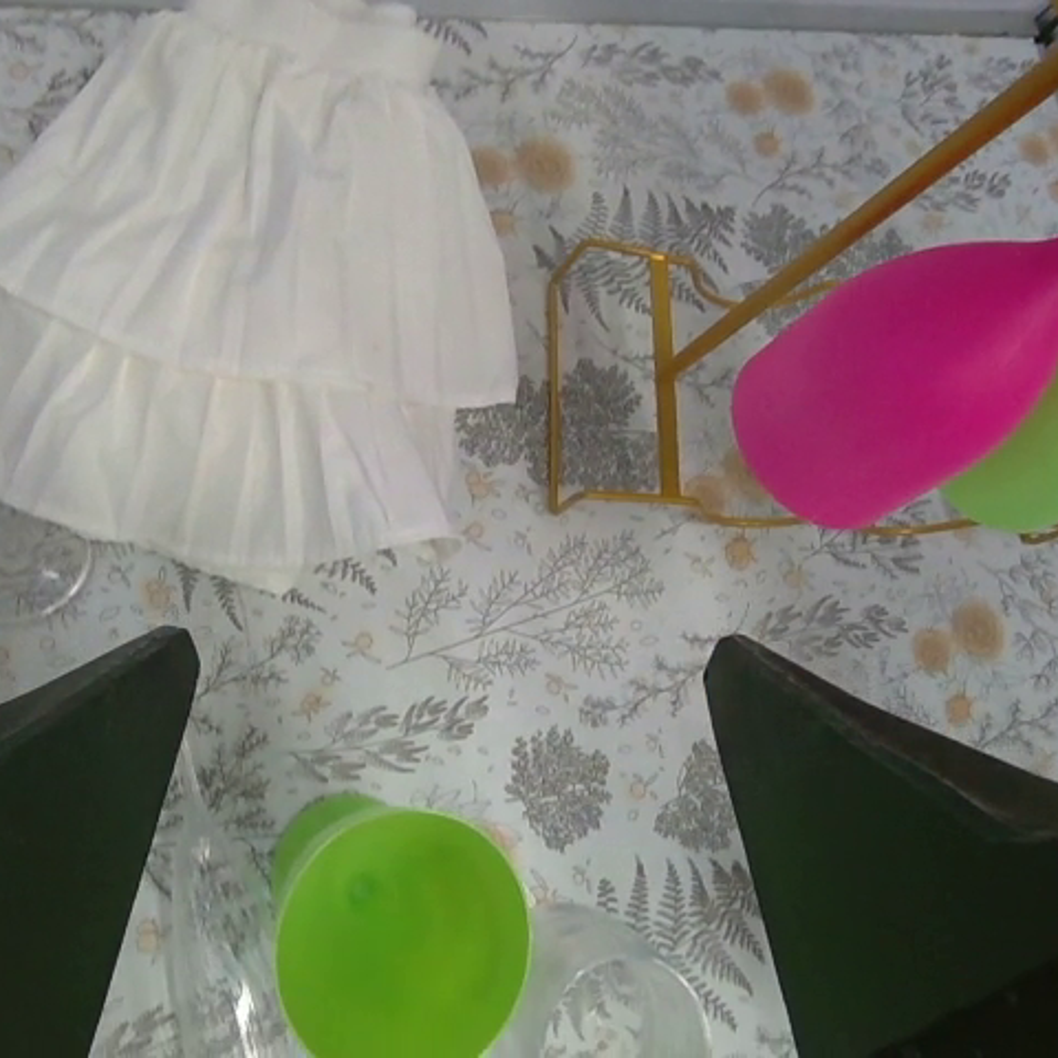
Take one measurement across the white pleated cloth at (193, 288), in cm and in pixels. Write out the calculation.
Physical size ≈ 30.0 cm
Edge pixels: (118, 54), (288, 585)
Apparent size = √((288 - 118)² + (585 - 54)²) = 558 px
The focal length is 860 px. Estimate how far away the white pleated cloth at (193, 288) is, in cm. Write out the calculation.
Depth = focal length × physical size / apparent size = 860 × 30.0 / 558 = 46.2 cm
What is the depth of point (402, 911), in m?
0.354
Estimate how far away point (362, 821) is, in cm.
27.4
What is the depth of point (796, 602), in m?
0.520
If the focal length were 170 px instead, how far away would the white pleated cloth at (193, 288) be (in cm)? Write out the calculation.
Depth = focal length × physical size / apparent size = 170 × 30.0 / 558 = 9.1 cm
